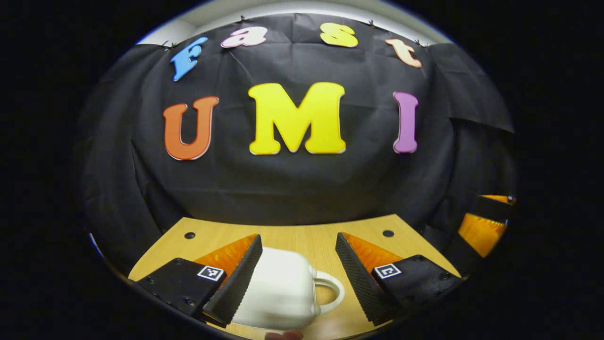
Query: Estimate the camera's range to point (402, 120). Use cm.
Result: 49.0 cm
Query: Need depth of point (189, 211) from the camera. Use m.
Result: 0.556 m
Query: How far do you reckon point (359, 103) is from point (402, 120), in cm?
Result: 21.3 cm
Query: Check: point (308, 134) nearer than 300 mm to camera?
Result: Nope
